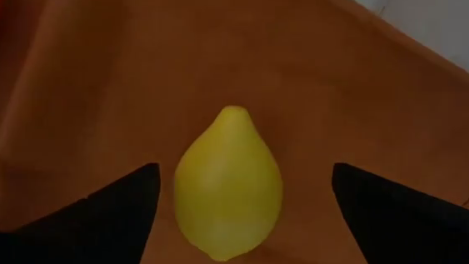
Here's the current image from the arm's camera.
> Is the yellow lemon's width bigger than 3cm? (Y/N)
Y
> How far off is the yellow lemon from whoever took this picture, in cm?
~10.5cm
